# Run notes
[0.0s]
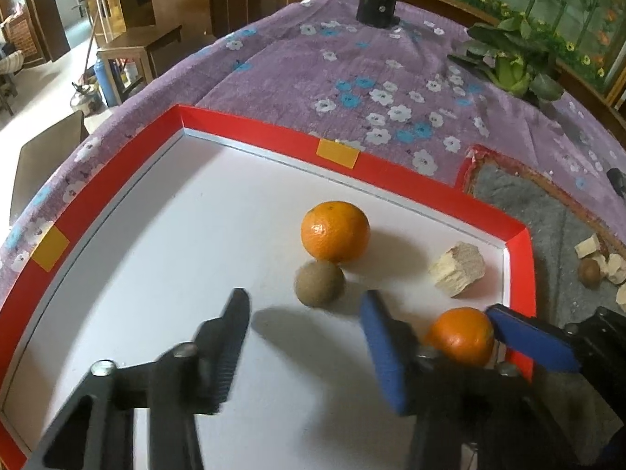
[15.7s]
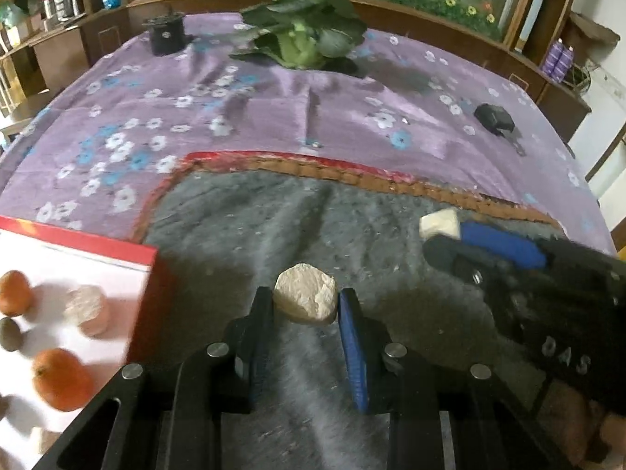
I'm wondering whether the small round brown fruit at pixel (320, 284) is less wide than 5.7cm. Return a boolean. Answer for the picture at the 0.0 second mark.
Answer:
true
